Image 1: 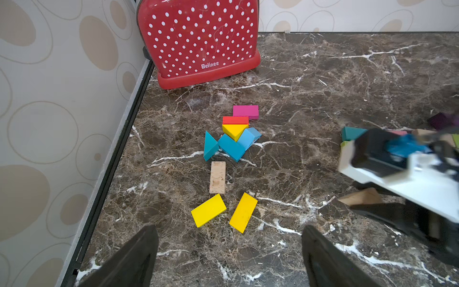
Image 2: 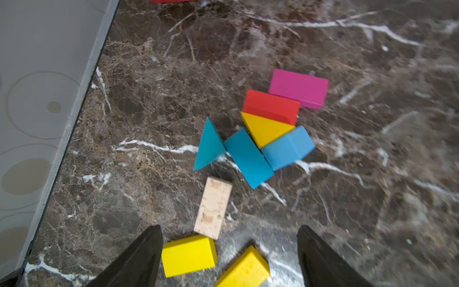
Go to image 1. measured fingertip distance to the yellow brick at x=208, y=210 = 21 centimetres
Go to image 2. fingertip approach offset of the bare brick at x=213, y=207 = 7 centimetres
